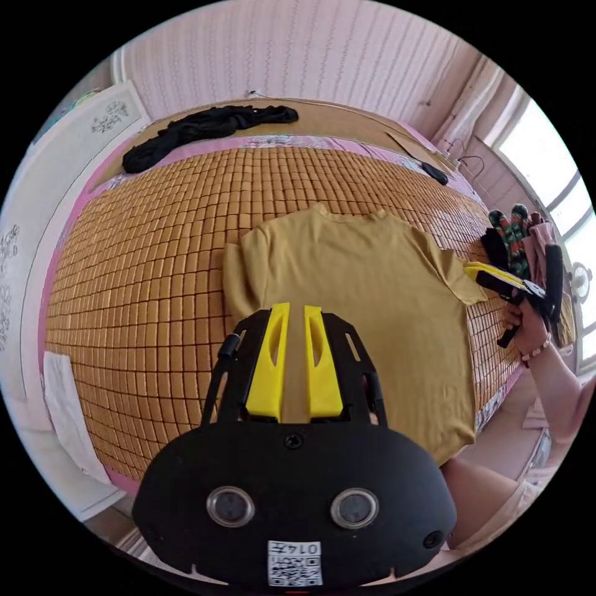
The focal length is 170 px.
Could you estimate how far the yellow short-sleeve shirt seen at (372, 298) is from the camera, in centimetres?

Somewhere near 30.0 centimetres.

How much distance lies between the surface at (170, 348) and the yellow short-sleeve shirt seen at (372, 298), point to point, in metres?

approx 0.354 metres

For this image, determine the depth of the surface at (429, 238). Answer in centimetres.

35.7 centimetres or so.

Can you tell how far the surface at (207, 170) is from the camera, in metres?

Roughly 0.355 metres from the viewpoint.

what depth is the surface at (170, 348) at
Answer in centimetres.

Maybe 22.8 centimetres.

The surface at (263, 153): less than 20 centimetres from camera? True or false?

false

